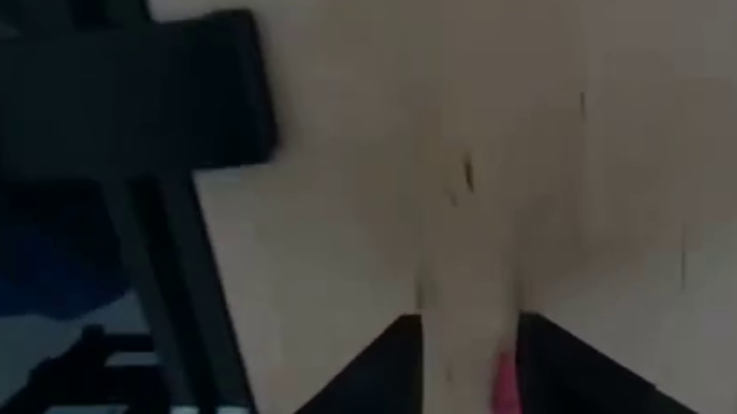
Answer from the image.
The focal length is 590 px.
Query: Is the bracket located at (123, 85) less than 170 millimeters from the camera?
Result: Yes.
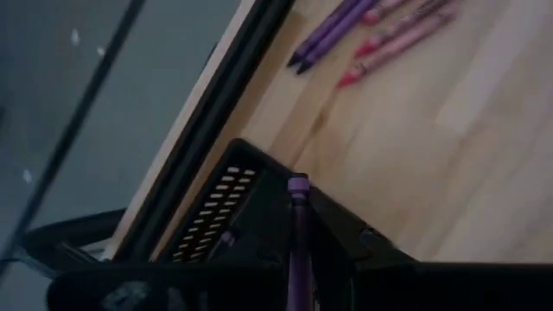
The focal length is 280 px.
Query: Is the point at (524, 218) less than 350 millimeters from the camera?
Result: Yes.
